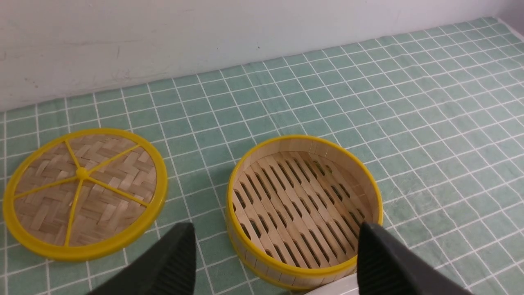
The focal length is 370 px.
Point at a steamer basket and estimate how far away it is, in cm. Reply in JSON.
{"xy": [303, 141], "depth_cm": 59.0}
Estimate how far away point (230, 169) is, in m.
0.613
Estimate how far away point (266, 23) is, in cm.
72.7
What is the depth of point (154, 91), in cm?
70.8
